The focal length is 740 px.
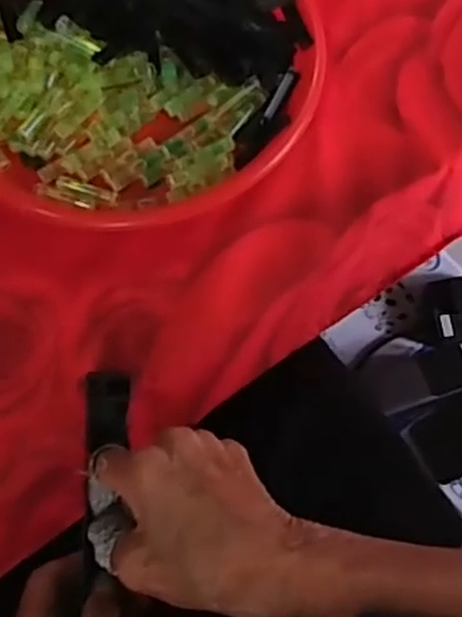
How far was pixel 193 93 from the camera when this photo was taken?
49.5 cm

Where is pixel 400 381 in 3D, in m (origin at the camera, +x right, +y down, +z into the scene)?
(0.188, 0.081, 0.816)

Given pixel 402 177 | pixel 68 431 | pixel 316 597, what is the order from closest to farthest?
pixel 316 597, pixel 68 431, pixel 402 177

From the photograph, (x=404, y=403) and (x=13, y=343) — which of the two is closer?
(x=13, y=343)

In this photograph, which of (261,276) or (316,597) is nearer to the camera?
(316,597)

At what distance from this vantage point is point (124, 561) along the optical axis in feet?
1.156

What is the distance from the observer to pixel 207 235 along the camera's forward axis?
467 millimetres

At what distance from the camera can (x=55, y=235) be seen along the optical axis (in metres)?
0.471

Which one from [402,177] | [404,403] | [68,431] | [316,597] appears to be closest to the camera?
[316,597]

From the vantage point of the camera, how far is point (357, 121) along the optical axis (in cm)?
49.8

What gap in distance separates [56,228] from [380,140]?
8.62 inches

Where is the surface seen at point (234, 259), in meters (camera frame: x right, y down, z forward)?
(0.003, -0.031, 0.464)

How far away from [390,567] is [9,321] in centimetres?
26.3

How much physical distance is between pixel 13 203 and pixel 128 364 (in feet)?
0.442

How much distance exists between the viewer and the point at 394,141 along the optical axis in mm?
491

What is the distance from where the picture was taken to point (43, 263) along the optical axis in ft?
1.539

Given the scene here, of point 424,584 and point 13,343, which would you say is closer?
point 424,584

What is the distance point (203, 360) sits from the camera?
0.453 m

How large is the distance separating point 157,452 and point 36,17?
32.0 centimetres

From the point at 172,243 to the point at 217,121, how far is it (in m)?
0.093

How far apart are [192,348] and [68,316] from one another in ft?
0.255

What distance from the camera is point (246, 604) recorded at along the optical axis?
1.098 feet

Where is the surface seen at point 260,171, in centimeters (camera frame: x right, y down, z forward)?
(1.9, -8.8, 47.7)
